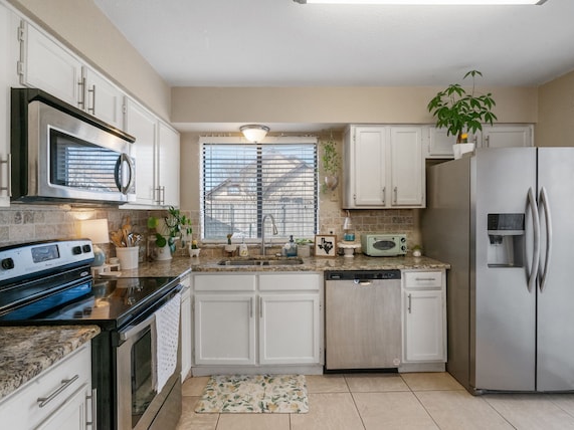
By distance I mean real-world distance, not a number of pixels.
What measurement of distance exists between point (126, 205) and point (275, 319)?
1.44 meters

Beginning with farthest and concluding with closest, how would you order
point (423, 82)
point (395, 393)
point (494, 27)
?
point (423, 82) > point (395, 393) > point (494, 27)

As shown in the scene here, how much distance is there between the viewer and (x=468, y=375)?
8.02 feet

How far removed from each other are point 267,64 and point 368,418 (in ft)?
8.72

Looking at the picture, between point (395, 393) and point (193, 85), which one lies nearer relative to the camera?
point (395, 393)

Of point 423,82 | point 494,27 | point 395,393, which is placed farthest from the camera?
point 423,82

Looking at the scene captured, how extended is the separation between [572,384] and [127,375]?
2.94 metres

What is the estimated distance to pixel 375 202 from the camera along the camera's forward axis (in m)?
3.07

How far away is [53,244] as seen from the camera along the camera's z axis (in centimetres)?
161

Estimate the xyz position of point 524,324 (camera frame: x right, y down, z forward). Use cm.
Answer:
(170, 78, 234)

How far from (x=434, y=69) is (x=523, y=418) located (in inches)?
103

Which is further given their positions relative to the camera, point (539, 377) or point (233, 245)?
point (233, 245)

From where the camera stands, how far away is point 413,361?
2731 millimetres

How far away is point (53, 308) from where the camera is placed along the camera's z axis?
1.45 meters

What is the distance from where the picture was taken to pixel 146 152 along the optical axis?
2498 millimetres

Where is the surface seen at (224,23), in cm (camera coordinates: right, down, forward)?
(-39, -119, 203)

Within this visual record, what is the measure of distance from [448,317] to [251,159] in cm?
236

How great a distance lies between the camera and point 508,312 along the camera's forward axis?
2.35 m

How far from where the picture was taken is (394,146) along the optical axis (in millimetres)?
3057

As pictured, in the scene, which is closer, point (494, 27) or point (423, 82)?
point (494, 27)

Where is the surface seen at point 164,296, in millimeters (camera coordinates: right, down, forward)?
(-708, 473, 1885)

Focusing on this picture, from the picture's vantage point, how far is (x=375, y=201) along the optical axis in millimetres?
3067

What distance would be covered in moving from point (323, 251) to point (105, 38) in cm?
236
